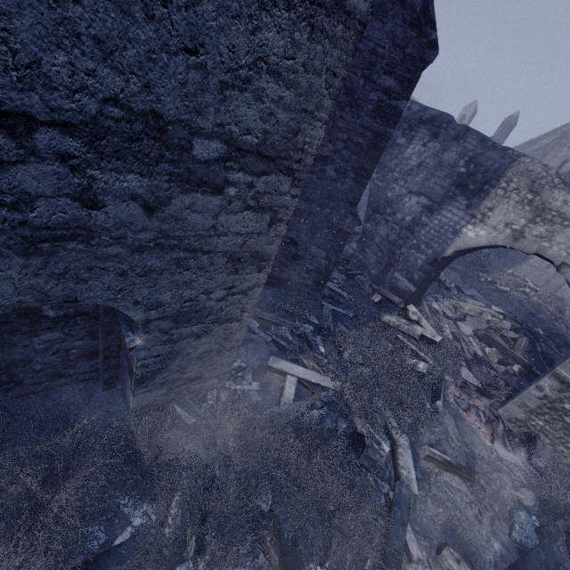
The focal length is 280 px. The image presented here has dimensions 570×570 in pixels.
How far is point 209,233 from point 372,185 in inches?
274

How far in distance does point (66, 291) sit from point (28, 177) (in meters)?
0.76

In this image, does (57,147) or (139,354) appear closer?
(57,147)

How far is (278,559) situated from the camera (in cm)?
265

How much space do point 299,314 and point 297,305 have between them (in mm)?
374

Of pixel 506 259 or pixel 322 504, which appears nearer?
pixel 322 504

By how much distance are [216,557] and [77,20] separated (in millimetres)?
3634

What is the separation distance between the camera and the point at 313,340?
549cm

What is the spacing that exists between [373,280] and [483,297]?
6414 mm

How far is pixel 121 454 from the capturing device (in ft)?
9.44

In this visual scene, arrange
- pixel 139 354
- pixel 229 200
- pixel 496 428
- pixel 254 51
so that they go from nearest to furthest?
pixel 254 51
pixel 229 200
pixel 139 354
pixel 496 428

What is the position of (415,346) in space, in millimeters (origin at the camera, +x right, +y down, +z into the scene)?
(2938, 1394, 6418)

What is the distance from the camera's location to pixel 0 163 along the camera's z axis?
4.32ft

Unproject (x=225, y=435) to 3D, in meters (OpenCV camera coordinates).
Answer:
(-0.70, 1.78, 3.36)

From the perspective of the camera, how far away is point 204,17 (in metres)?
1.40

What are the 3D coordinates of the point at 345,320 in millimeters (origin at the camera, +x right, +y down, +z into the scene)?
(1366, 799, 6477)

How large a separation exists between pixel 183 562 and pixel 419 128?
872 centimetres

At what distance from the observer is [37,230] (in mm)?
1563

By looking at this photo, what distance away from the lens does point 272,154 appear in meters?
2.10

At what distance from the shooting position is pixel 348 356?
527cm

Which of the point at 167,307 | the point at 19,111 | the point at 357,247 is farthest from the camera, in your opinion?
the point at 357,247

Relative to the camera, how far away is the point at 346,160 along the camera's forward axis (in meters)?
5.20

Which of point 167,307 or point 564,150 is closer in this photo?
point 167,307
